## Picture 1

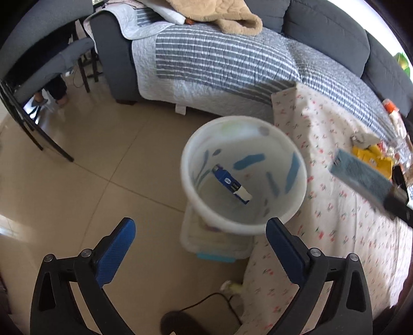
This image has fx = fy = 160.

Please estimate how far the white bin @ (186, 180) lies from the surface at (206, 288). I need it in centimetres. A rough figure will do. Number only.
38
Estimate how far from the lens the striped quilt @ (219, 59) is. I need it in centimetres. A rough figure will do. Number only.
36
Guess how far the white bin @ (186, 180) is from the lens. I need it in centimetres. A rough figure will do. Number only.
20
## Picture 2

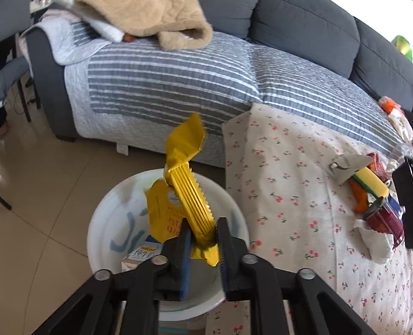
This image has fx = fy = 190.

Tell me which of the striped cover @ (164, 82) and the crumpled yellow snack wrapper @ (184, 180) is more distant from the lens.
striped cover
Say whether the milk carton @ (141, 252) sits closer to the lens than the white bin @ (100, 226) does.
no
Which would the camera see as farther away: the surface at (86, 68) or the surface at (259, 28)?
surface at (259, 28)
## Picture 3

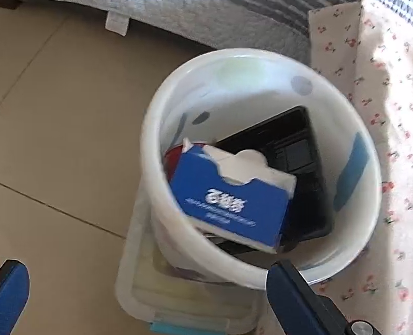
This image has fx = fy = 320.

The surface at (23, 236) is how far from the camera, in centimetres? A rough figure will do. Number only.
41
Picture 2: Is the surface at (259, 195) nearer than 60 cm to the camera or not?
yes
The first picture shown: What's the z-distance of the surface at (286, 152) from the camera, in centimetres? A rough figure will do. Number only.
23
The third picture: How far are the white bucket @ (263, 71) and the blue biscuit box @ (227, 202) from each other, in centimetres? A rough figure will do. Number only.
12
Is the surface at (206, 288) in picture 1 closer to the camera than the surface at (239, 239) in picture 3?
no
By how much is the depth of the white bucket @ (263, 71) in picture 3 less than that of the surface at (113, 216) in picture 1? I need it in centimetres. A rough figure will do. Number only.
19
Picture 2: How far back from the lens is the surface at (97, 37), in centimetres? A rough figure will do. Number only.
43
